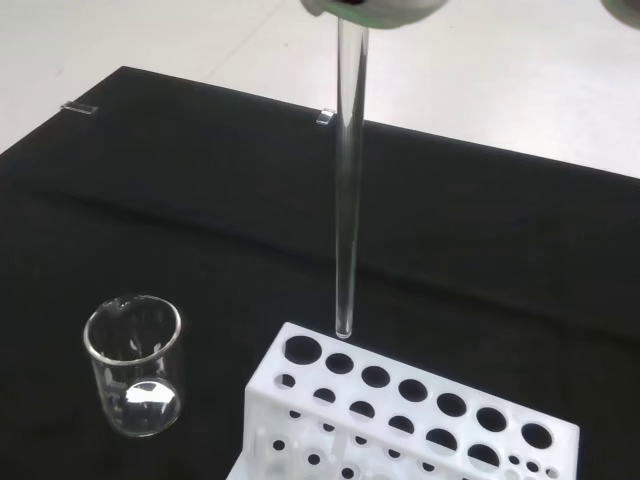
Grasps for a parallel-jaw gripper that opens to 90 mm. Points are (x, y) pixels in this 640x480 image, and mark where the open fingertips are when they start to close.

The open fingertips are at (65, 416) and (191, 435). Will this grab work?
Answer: No

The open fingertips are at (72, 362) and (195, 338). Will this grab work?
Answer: Yes

